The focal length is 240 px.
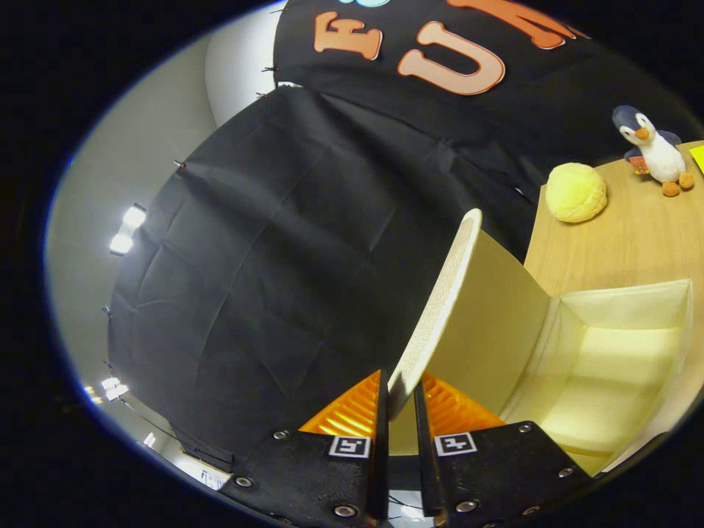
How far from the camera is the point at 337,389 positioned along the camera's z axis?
2.493 feet

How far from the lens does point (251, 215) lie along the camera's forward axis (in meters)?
0.81

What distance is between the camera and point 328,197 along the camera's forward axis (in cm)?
86.0

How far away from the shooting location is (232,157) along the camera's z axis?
83.4 cm

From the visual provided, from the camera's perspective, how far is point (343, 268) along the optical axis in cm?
83.0

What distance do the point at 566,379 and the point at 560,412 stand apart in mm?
64

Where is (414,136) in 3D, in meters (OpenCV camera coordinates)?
(0.236, -0.626, 0.859)

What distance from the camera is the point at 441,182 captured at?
0.89 m

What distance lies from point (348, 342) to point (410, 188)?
0.71 meters

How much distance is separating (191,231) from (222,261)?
20.7 cm

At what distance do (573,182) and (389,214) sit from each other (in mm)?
638

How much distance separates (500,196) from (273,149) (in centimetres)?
98.2

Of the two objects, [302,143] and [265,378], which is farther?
[302,143]

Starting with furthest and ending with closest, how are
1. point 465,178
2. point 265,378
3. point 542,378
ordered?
point 465,178 > point 265,378 > point 542,378

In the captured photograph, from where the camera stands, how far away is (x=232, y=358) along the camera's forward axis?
0.72 meters

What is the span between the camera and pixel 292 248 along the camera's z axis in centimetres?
81.7

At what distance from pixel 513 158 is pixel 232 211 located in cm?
112.2

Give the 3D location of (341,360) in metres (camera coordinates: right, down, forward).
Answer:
(-0.048, 0.383, 0.780)

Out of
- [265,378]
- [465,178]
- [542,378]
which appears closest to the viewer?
[542,378]

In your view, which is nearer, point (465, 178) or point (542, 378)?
point (542, 378)

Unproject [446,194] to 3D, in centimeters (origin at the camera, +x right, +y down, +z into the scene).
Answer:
(37.7, -33.2, 89.4)

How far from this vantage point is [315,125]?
2.910 feet
